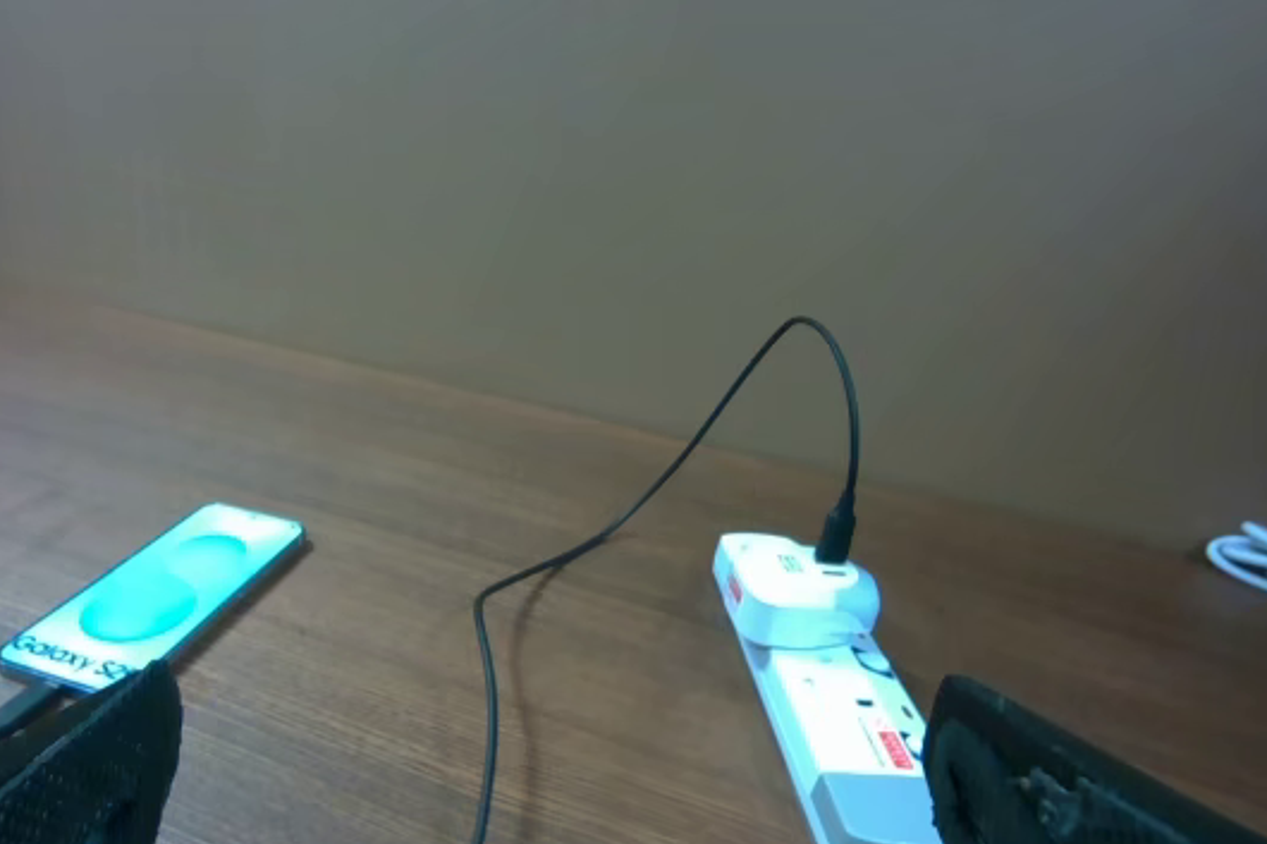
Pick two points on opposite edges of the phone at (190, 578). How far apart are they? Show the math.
Actual size ≈ 14.2 cm
Edge pixels: (44, 680), (278, 518)
Size in the image = sqrt((278 - 44)^2 + (680 - 518)^2) = 285 px
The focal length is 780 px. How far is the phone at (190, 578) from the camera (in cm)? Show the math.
Distance from the camera = focal length * actual size / size in the image = 780 * 14.2 / 285 = 38.9 cm
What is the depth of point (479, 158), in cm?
60.2
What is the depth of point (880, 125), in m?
0.52
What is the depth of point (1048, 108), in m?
0.48
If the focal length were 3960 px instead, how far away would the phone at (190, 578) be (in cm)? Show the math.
Distance from the camera = focal length * actual size / size in the image = 3960 * 14.2 / 285 = 197.3 cm
